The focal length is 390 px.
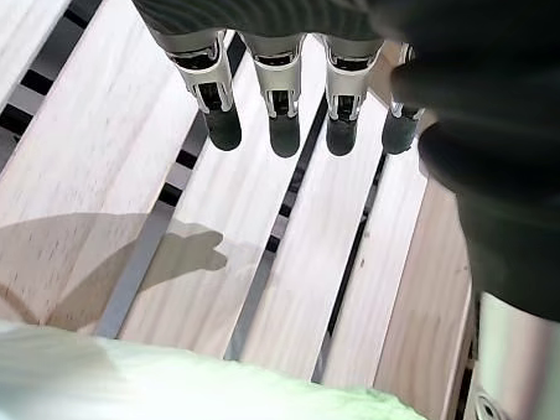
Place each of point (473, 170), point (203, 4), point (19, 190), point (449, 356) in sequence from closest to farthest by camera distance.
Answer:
1. point (473, 170)
2. point (203, 4)
3. point (19, 190)
4. point (449, 356)

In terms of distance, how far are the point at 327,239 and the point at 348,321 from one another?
0.070 metres

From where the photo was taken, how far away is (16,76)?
0.625 feet

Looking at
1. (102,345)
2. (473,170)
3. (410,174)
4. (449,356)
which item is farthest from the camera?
(410,174)

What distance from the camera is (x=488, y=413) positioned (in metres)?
0.082

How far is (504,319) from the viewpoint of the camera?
0.228 ft

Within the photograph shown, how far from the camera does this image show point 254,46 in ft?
0.421

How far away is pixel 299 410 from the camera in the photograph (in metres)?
0.158

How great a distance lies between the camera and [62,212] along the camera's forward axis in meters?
0.197

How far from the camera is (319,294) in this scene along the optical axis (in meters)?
0.284

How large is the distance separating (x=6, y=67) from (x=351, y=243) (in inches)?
8.95

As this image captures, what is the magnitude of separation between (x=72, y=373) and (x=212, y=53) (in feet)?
0.371

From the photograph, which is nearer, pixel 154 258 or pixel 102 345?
pixel 102 345

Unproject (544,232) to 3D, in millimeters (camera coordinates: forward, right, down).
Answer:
(56, 40, 3)

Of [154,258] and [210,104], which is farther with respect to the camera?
[154,258]

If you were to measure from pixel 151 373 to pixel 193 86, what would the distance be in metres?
0.104

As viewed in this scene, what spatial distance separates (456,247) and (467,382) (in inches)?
4.19

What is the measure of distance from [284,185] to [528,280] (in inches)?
8.33

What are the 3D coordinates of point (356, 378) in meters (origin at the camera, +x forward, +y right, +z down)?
(0.302, 0.061, 0.137)

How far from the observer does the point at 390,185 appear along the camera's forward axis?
32.5cm

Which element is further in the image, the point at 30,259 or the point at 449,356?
the point at 449,356

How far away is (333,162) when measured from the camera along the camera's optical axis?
0.955ft

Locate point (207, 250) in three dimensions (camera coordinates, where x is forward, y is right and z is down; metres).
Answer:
(0.237, -0.044, 0.025)
